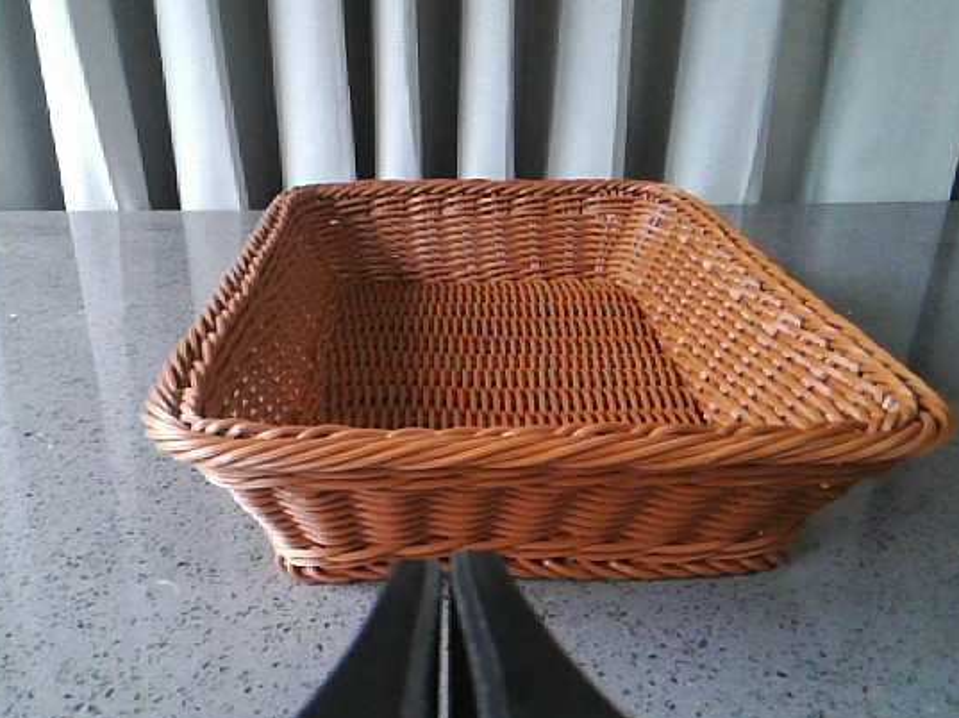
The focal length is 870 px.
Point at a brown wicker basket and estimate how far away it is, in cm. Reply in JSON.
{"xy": [567, 375], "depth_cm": 42.5}
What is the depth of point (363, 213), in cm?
53.1
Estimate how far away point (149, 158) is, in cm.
75.0
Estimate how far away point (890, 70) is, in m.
0.744
